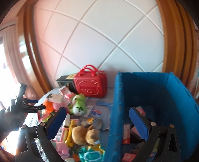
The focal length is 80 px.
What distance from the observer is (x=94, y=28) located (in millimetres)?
538

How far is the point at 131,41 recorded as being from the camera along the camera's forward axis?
0.536 meters

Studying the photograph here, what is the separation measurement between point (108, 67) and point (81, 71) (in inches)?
10.43

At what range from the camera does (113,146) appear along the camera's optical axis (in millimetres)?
131

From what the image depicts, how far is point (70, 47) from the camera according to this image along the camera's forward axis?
0.687m

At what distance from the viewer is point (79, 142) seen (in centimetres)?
33.6

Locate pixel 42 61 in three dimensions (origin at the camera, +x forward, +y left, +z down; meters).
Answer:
(0.874, 0.813, -0.341)

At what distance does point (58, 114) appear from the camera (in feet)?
0.286

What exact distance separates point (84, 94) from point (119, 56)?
1.568 feet

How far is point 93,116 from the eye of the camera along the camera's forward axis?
0.526 meters

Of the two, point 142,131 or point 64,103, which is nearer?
point 142,131

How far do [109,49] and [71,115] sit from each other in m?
0.647

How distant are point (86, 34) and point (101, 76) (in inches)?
16.39

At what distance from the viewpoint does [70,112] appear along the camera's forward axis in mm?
540

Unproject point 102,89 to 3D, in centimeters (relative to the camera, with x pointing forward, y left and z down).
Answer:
(63.9, -3.5, 4.0)

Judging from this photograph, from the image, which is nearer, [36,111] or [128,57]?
[36,111]
